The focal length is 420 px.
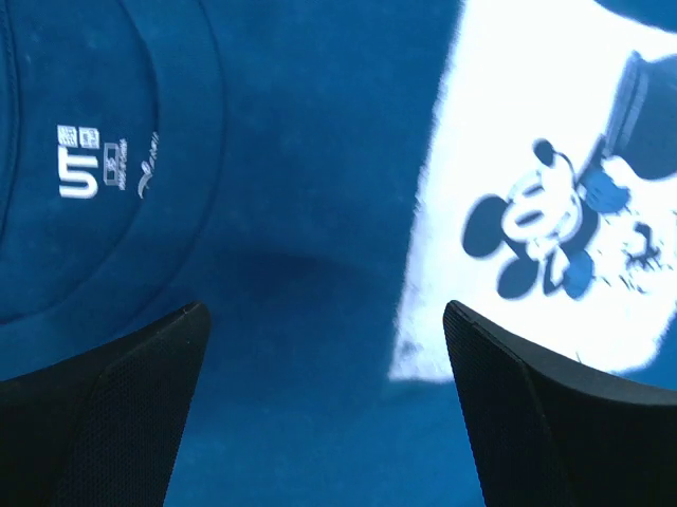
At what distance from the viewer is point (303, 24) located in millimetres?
144

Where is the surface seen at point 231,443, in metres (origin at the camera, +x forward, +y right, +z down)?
(0.179, -0.048, 0.080)

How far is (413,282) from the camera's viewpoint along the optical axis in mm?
186

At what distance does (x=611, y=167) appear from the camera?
202mm

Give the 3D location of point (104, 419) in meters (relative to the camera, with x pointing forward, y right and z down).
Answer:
(0.085, -0.049, 0.034)

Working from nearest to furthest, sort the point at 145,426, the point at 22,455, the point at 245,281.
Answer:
1. the point at 22,455
2. the point at 145,426
3. the point at 245,281

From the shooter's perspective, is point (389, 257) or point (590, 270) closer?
point (389, 257)

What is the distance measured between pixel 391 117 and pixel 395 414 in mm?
137

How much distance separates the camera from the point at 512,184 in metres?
0.19

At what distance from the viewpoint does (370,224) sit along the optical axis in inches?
6.74

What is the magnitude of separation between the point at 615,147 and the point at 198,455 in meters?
0.24

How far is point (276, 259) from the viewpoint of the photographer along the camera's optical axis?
0.537ft

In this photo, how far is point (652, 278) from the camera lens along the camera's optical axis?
231 millimetres

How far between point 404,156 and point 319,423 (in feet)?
0.41

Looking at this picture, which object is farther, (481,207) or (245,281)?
(481,207)

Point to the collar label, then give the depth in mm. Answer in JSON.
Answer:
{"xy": [80, 175], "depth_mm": 136}

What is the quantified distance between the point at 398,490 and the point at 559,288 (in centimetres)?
13.4

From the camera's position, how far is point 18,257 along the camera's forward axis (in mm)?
138
